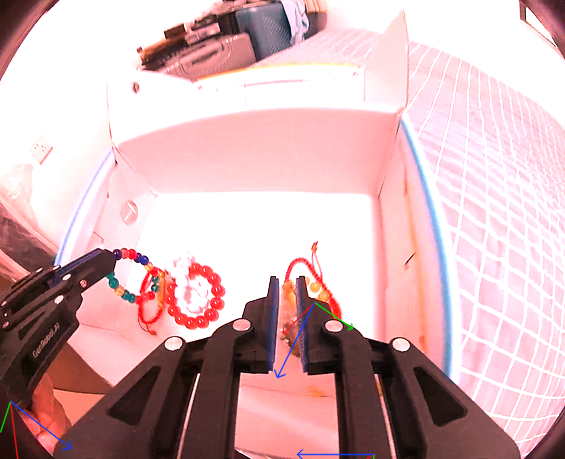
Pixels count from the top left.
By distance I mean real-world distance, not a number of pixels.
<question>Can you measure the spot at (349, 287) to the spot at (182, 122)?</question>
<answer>235 mm</answer>
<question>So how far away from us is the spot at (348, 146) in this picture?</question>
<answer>191 mm</answer>
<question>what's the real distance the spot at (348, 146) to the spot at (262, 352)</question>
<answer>186 mm</answer>
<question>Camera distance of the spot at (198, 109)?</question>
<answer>381 mm</answer>
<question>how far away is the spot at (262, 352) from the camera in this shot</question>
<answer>68 mm</answer>
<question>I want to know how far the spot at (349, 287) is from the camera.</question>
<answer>201 mm</answer>
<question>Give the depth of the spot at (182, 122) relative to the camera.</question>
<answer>182 mm</answer>
